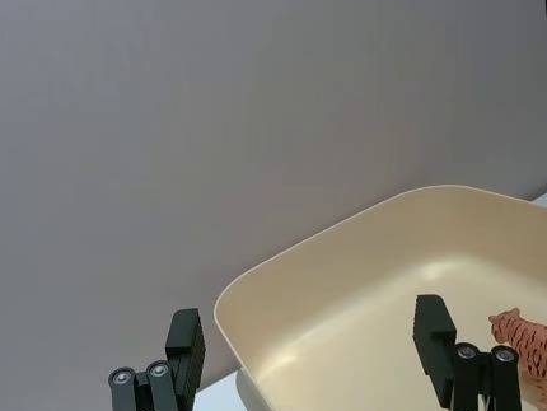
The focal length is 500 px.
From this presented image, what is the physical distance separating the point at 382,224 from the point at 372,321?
0.280 ft

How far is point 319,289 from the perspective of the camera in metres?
0.423

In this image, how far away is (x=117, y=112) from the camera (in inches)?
13.21

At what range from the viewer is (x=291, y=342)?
1.336 feet

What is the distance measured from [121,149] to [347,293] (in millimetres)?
222

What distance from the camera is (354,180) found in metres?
0.434

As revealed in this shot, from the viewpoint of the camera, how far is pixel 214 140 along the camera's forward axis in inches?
14.56

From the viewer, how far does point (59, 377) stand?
355 millimetres

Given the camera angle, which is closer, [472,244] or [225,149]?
[225,149]

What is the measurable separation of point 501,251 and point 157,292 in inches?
10.97

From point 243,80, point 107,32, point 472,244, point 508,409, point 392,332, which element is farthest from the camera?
point 472,244

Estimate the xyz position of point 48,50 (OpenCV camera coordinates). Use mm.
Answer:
(-137, -95, 309)

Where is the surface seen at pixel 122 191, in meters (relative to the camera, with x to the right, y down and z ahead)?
(-0.104, -0.010, 0.348)

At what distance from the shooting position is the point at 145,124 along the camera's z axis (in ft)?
1.132

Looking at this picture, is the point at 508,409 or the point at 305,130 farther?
the point at 305,130

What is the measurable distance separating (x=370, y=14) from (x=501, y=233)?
0.207 meters

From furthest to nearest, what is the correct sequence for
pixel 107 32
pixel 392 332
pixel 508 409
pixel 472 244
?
pixel 472 244
pixel 392 332
pixel 107 32
pixel 508 409

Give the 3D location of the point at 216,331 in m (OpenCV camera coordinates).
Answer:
(-0.045, 0.102, 0.403)

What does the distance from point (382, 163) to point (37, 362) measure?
313 mm

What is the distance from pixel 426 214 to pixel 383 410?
0.617ft

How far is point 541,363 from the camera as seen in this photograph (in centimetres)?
27.7

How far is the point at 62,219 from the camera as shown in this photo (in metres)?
0.335

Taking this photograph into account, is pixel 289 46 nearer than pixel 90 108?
No
